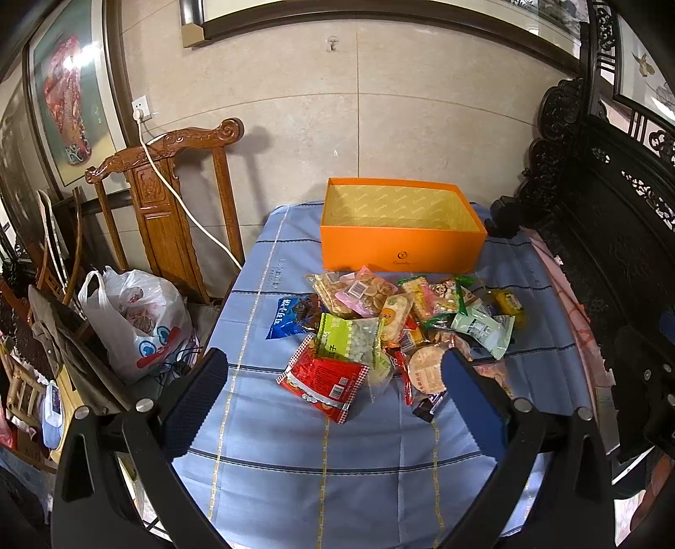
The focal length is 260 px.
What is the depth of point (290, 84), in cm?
50.1
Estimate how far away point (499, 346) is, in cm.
36.0
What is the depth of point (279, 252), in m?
0.605
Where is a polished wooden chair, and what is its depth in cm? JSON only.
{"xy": [164, 211], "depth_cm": 62.7}
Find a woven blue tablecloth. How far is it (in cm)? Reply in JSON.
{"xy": [337, 457], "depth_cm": 30.1}
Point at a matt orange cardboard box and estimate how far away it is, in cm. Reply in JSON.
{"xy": [401, 248], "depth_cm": 49.5}
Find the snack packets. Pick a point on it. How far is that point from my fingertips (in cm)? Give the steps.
Where the fingertips would meet: at (333, 347), depth ≈ 13.1 cm
Snack packets: at (397, 328), depth ≈ 36.5 cm
Ahead = object depth - fingertip depth = 36.5 - 13.1 = 23.4 cm
Right of the fingertips ≈ 9.2 cm
Down from the fingertips ≈ 3.7 cm
Total distance = sqrt(ahead^2 + right^2 + down^2) = sqrt(23.4^2 + 9.2^2 + 3.7^2) = 25.4 cm
